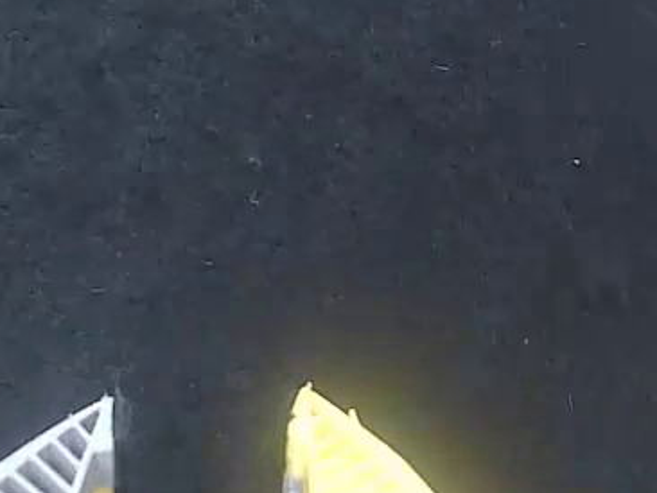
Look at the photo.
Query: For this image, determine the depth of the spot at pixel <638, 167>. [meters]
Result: 0.227 m
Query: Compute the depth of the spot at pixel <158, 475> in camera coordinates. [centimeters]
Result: 14.9 cm
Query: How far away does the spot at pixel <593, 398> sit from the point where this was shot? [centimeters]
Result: 19.5 cm
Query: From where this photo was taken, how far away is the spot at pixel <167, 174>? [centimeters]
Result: 17.3 cm
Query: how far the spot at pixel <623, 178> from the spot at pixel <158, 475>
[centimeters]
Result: 14.2 cm
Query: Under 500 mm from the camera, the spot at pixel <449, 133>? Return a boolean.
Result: true
